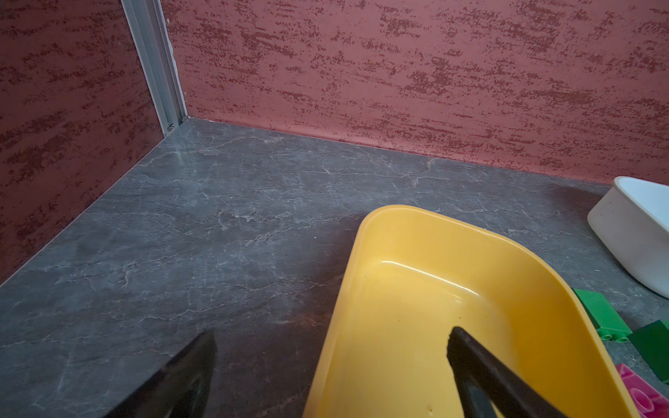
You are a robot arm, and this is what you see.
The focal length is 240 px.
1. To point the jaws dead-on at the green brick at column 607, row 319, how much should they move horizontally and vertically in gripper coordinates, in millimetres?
Move the gripper 262mm right and 100mm down.
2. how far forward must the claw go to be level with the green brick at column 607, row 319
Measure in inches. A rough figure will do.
That'd be 4in.
